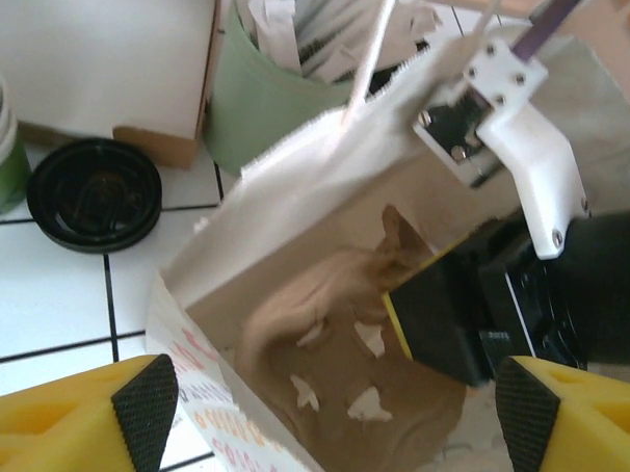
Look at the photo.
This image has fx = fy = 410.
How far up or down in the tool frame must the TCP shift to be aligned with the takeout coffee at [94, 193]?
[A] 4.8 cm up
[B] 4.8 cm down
[B] 4.8 cm down

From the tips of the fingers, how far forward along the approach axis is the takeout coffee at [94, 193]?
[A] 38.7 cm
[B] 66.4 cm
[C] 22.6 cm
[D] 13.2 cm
[C] 22.6 cm

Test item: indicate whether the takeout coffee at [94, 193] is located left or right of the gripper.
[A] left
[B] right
[A] left

